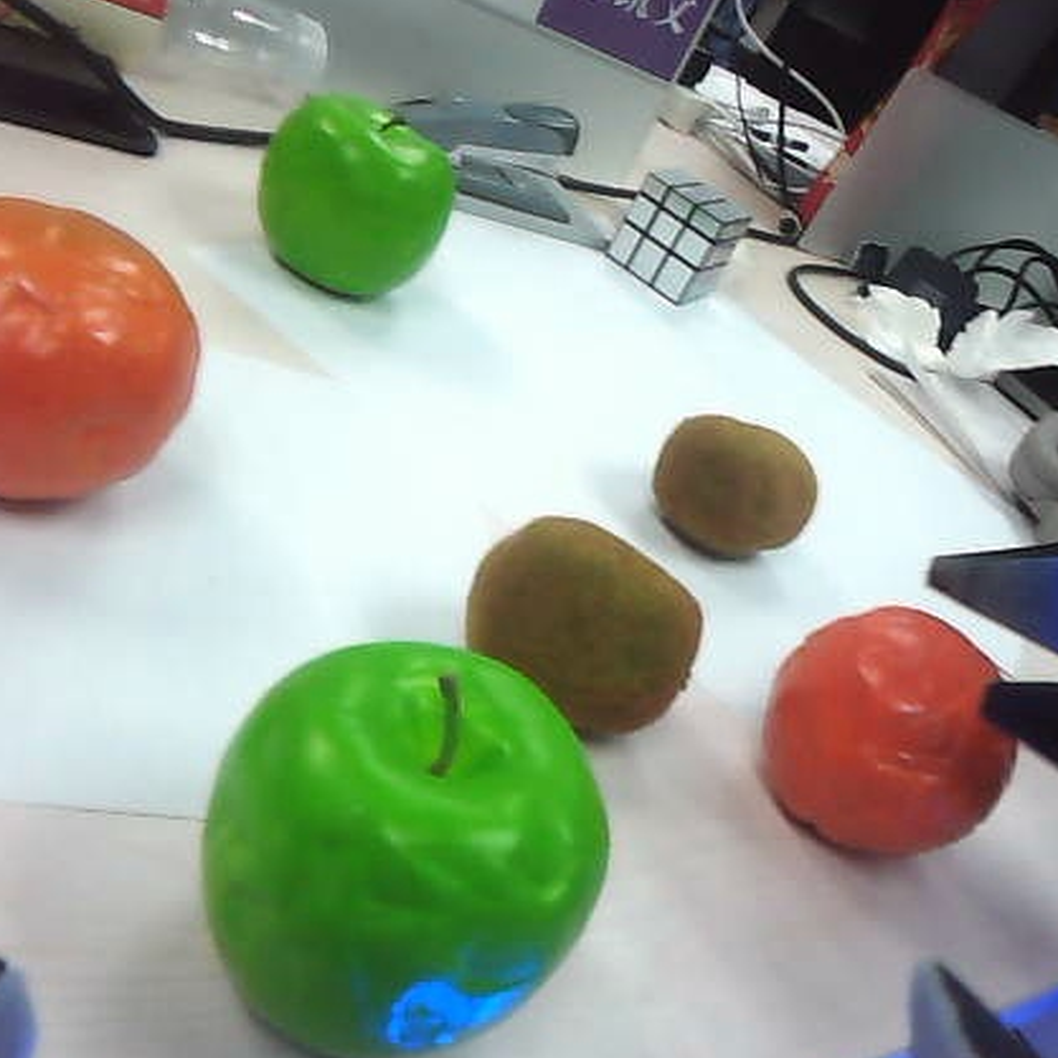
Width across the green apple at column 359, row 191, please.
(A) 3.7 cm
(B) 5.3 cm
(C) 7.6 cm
C
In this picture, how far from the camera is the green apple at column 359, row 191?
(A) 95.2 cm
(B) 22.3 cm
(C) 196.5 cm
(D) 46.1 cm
D
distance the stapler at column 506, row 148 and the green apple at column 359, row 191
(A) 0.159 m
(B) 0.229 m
B
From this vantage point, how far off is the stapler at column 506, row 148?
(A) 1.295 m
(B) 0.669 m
B
